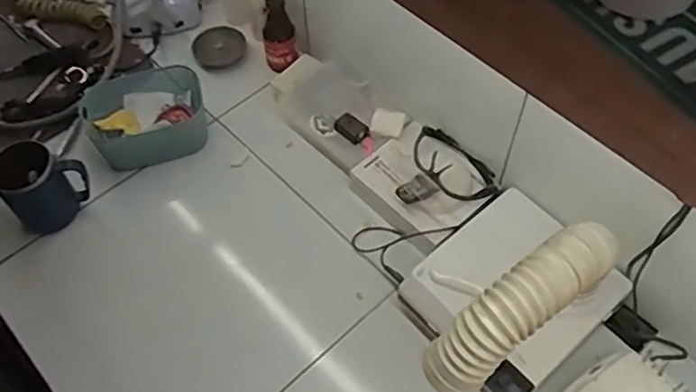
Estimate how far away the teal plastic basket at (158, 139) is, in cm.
95.2
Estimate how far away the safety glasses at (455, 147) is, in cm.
90.4
